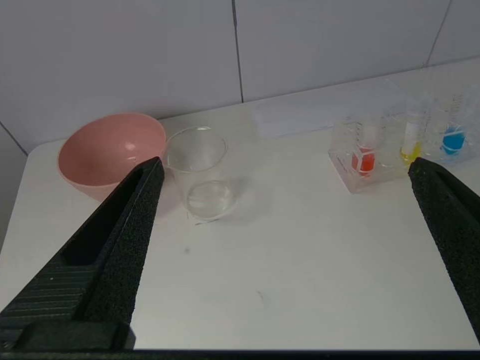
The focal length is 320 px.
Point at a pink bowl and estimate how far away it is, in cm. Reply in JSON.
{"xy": [120, 140], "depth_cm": 51.4}
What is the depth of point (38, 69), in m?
0.477
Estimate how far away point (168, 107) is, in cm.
58.9
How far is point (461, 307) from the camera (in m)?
0.365
